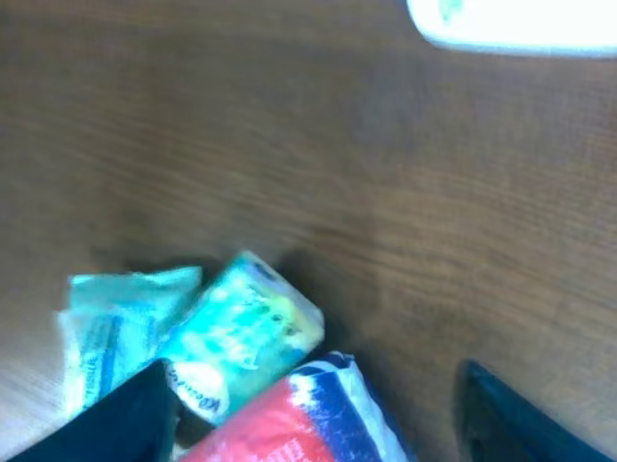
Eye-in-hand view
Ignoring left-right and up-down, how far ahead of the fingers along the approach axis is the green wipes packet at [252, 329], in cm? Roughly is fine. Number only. 8
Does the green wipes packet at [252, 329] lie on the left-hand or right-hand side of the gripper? left
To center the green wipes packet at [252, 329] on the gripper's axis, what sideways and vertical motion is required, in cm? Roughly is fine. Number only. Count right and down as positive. -3, 5
